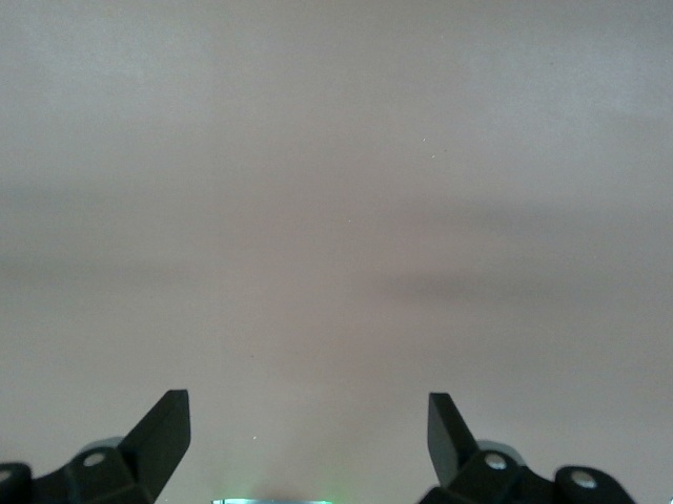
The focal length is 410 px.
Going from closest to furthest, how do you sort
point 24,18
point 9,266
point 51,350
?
point 24,18
point 9,266
point 51,350

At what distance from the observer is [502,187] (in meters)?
0.501

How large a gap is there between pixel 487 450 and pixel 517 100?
462mm

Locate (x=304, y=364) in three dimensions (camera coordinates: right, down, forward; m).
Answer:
(-0.048, 0.155, 0.568)

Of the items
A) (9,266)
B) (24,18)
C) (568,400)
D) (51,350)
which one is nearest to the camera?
(24,18)

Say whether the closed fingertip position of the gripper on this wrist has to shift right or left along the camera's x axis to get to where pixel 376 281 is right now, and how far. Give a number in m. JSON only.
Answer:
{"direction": "right", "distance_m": 0.060}

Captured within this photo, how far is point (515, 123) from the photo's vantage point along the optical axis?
47.9cm

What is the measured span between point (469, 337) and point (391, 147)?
280mm

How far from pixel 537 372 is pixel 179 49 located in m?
0.621

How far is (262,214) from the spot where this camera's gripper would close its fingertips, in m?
0.366

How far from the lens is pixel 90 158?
47.6 cm

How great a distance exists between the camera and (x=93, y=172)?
0.482 meters

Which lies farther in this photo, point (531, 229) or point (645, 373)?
point (645, 373)

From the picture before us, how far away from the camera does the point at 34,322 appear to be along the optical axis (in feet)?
1.762

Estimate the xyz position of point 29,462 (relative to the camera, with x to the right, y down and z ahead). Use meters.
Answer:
(-0.462, 0.313, 0.603)

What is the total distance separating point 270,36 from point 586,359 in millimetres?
592

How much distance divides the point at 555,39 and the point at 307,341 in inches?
18.65

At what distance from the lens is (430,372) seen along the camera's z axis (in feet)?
1.888

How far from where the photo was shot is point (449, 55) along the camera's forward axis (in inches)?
17.93

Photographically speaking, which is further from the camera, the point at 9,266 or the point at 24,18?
the point at 9,266

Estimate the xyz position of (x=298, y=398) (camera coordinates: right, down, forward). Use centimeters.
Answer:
(-5.9, 20.9, 58.4)

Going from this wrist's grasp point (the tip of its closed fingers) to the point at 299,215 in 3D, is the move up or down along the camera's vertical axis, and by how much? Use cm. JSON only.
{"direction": "up", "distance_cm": 10.7}

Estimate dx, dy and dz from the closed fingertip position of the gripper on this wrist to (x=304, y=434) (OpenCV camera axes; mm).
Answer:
(-41, 209, 440)

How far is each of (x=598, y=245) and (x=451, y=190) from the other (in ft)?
0.695

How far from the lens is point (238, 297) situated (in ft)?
1.755

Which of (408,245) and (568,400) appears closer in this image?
(408,245)

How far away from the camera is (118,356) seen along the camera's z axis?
0.556 metres
